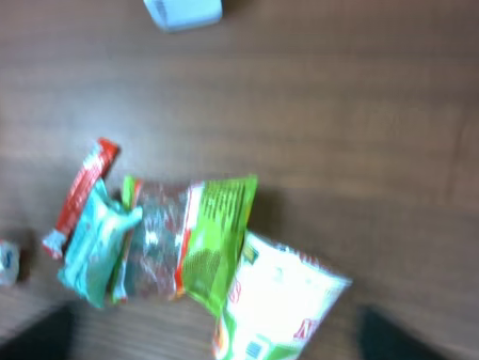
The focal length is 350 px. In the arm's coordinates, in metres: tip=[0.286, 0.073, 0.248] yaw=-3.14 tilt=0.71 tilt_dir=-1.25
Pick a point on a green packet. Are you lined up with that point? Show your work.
Green packet: pixel (107, 222)
Where the gripper would land if lowered straight down: (276, 291)
Offset right in the image ≈ -0.174 m
Offset up in the image ≈ 0.062 m
Image right, in the arm's axes = (cos(yaw), sin(yaw)) = (cos(-3.14), sin(-3.14)) = (-1.000, -0.002)
Image up, in the arm's axes = (-sin(yaw), cos(yaw)) = (0.002, -1.000)
Move = offset right × image right + offset up × image up = -0.174 × (-1.000, -0.002) + 0.062 × (0.002, -1.000) = (0.174, -0.062) m
Goal = tip + move = (0.286, 0.073) + (0.174, -0.062) = (0.460, 0.011) m
Length of the move = √(0.174² + (-0.062)²) = 0.185 m
Lined up (within 0.02 m)? 0.185 ≥ 0.02, so no
